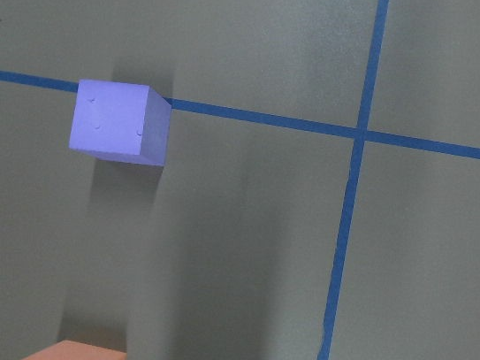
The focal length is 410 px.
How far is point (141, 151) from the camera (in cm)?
33.9
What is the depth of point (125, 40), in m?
0.409
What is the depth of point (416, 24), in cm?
39.9
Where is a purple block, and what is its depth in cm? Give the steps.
Position in the image: (120, 119)
Opposite edges: (73, 116), (168, 127)
Span in pixels = √((168 − 73)² + (127 − 116)²) = 96 px
Physical span ≈ 8.1 cm
Distance from the camera = focal length × physical span ÷ span in pixels = 410 × 8.1 ÷ 96 = 34.6 cm
